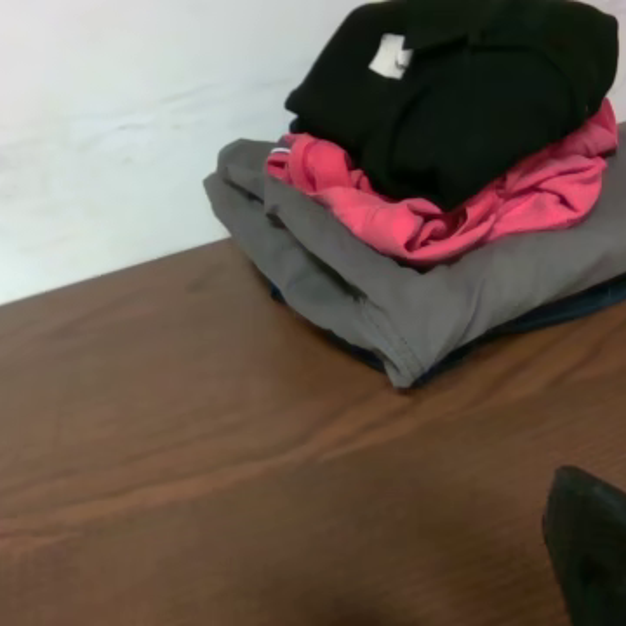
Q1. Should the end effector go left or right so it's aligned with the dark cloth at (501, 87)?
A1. Right for the dark cloth at (501, 87).

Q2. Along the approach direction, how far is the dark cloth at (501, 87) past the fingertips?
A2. Roughly 27.7 centimeters ahead of the tips.

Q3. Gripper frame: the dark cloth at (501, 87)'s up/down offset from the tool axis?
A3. Estimate: 5.4 centimeters up.

